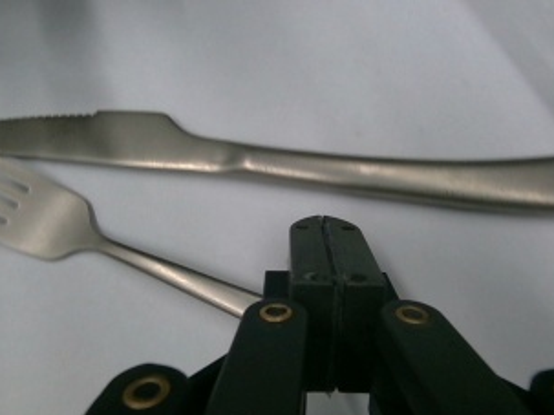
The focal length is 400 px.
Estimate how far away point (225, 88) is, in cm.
13.6
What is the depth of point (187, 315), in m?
0.110
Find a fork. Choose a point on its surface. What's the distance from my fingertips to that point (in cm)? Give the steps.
Where the fingertips would meet: pixel (312, 249), depth ≈ 11.2 cm
Fork: pixel (24, 211), depth ≈ 12.5 cm
Ahead = object depth - fingertip depth = 12.5 - 11.2 = 1.3 cm
Right of the fingertips ≈ -9.0 cm
Down from the fingertips ≈ -1.1 cm
Straight-line distance = sqrt(ahead^2 + right^2 + down^2) = sqrt(1.3^2 + (-9.0)^2 + (-1.1)^2) = 9.2 cm
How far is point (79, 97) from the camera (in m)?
0.140
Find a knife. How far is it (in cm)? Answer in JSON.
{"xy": [134, 139], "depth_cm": 12.9}
